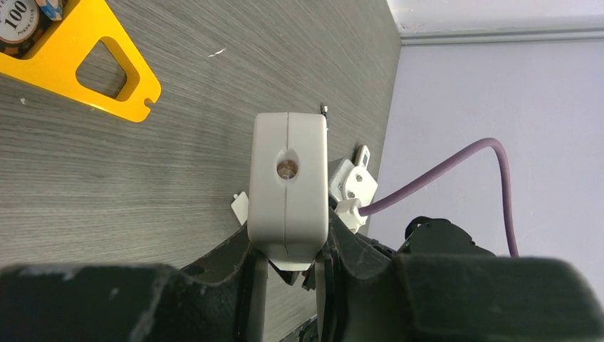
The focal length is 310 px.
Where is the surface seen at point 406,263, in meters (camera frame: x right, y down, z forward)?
(0.013, 0.012, 0.040)

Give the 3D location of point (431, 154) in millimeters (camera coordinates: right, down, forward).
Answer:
(363, -49, 862)

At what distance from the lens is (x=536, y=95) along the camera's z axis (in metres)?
0.763

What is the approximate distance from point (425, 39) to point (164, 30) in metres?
0.838

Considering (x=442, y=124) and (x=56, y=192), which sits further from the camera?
(x=442, y=124)

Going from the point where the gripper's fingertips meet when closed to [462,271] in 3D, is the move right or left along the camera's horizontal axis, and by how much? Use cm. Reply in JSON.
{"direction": "right", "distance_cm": 2.1}

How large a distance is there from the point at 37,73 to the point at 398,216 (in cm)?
85.4

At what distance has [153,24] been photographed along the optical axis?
232mm

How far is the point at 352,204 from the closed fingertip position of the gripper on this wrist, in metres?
0.097

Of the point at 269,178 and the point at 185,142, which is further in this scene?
the point at 185,142

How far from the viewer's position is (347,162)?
0.850 feet

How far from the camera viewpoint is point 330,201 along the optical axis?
24.7cm

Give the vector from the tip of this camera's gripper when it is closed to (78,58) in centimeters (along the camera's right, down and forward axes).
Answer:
(-12.8, -8.4, 2.9)

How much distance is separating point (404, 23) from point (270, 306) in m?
0.801

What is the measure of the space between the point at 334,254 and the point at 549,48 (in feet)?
3.171

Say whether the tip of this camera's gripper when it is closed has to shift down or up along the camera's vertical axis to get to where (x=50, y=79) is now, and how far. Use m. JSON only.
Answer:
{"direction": "up", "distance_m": 0.069}

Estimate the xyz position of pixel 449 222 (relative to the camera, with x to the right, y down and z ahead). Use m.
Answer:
(0.117, 0.041, 0.244)

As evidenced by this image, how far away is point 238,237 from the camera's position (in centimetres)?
9.9

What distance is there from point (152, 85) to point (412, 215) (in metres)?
0.795

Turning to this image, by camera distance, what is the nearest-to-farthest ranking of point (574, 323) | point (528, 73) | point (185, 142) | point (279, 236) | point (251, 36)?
point (574, 323)
point (279, 236)
point (185, 142)
point (251, 36)
point (528, 73)

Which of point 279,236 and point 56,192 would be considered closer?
point 279,236

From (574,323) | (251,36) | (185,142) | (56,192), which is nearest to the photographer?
(574,323)

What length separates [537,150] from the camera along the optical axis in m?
0.753

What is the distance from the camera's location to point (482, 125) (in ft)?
2.660

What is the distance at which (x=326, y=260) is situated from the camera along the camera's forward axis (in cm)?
8.9

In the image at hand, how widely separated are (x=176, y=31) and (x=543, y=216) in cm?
87.3

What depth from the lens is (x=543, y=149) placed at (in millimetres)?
748
